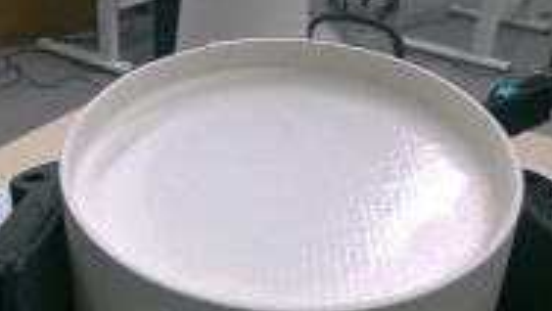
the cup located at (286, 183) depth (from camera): 87 mm
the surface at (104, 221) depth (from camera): 79 mm
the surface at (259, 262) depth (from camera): 76 mm
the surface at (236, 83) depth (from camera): 108 mm
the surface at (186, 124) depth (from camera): 96 mm
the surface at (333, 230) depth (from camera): 81 mm
